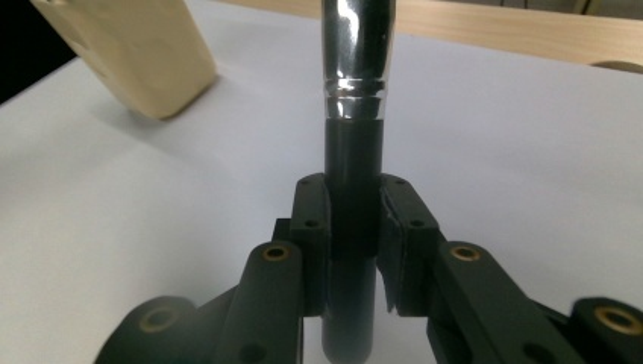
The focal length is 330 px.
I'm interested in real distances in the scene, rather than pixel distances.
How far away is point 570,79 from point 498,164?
0.301 feet

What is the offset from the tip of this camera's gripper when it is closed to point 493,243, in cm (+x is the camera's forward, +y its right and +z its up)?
(5.5, 8.0, -2.3)

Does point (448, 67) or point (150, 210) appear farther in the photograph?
point (448, 67)

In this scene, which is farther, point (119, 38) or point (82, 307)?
point (119, 38)

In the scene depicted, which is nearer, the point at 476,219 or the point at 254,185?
the point at 476,219

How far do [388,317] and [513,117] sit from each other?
15.2 cm

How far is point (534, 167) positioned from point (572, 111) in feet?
0.176

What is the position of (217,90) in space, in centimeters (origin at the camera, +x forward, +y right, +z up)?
(30.5, -9.5, 8.6)

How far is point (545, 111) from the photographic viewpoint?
21.1 centimetres

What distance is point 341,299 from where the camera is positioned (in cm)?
8.8

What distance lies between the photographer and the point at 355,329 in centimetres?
9.0

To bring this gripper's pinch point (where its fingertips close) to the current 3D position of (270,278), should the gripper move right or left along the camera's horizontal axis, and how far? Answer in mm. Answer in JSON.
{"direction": "left", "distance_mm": 18}

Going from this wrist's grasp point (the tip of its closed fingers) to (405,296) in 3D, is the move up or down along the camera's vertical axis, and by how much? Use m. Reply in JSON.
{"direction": "down", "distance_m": 0.017}

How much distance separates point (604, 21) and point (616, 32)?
1.8 cm

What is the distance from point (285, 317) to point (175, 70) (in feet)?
0.902

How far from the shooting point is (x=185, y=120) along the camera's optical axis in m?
0.287

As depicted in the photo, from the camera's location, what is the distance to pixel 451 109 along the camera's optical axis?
229 millimetres

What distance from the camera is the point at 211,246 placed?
203mm

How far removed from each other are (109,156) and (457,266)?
30.1 cm

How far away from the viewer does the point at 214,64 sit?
0.304 metres

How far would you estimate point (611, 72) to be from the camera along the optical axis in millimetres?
218

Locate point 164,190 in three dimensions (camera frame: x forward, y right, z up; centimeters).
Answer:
(24.1, -11.4, -0.6)

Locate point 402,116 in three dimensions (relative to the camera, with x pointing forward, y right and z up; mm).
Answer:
(235, 59, 48)

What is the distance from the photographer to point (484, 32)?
30.6 cm

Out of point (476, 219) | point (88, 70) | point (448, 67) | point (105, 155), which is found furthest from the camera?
point (88, 70)

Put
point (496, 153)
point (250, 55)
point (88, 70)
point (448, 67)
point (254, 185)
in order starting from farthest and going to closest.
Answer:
1. point (88, 70)
2. point (250, 55)
3. point (448, 67)
4. point (254, 185)
5. point (496, 153)

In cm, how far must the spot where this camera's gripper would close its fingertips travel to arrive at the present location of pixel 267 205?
11.0
